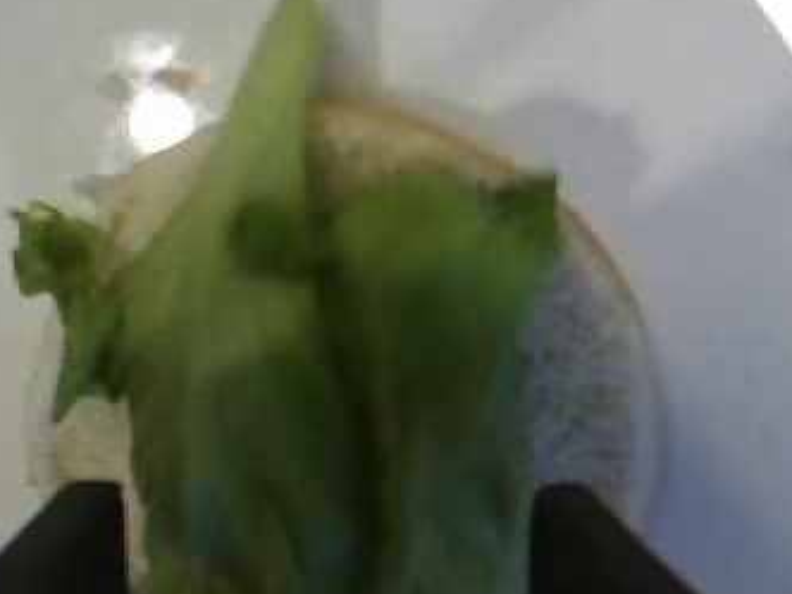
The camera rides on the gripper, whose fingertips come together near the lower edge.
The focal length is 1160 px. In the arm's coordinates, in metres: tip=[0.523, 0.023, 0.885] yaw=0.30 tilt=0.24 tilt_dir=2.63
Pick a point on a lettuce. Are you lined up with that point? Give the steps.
Lettuce: pixel (325, 435)
Spot straight below the gripper: (343, 533)
Offset right in the picture ≈ -0.003 m
Offset up in the picture ≈ 0.010 m
Picture right, in the arm's axes = (cos(yaw), sin(yaw)) = (cos(0.30), sin(0.30)) = (0.955, 0.296)
Picture up, in the arm's axes = (-sin(yaw), cos(yaw)) = (-0.296, 0.955)
Move = offset right × picture right + offset up × picture up = -0.003 × (0.955, 0.296) + 0.010 × (-0.296, 0.955) = (-0.006, 0.009) m
Goal = tip + move = (0.523, 0.023) + (-0.006, 0.009) = (0.517, 0.032) m
Distance to move = √((-0.006)² + 0.009²) = 0.011 m
Lined up (within 0.02 m)? 0.011 < 0.02, so yes
